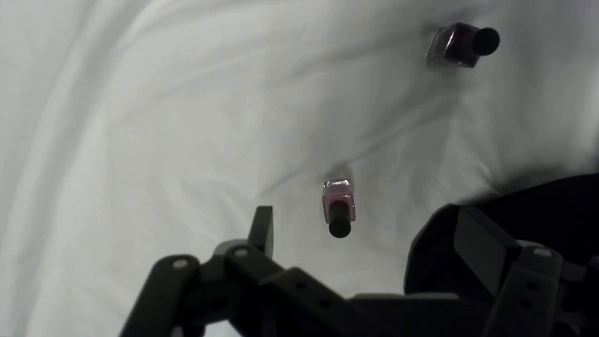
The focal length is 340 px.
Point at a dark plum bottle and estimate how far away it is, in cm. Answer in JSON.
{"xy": [461, 46], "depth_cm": 24.8}
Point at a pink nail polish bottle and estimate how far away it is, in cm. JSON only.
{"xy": [338, 194], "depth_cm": 29.6}
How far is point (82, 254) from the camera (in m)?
0.386
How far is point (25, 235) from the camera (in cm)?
38.8
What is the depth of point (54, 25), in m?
0.322
